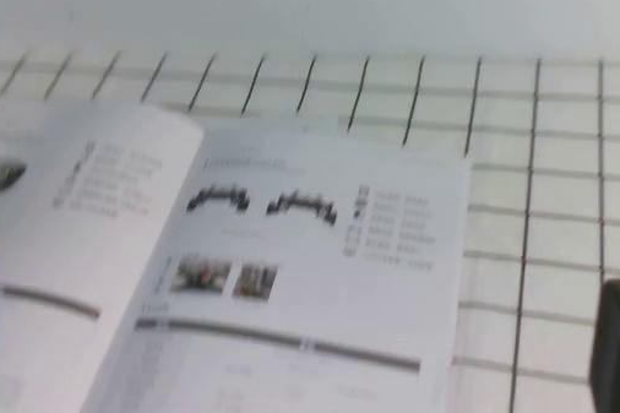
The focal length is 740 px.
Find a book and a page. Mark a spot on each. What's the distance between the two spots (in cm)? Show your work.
Book: at (166, 265), depth: about 49.9 cm
Page: at (299, 289), depth: about 47.4 cm
Difference across the image: about 9.2 cm
Depth difference = 49.9 - 47.4 = 2.5 cm
Distance = sqrt(difference across the image^2 + depth difference^2) = sqrt(9.2^2 + 2.5^2) = 9.5 cm
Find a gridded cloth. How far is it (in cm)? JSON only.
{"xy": [612, 170], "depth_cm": 52.9}
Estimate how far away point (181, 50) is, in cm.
67.3
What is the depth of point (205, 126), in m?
0.604
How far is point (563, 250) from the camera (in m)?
0.490
